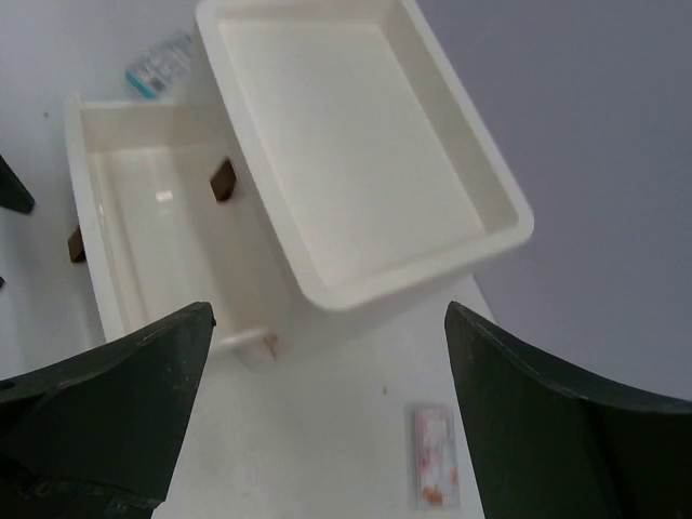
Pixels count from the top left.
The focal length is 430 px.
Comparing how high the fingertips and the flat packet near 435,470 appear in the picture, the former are higher.
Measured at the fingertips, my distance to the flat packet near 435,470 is 43.2 cm.
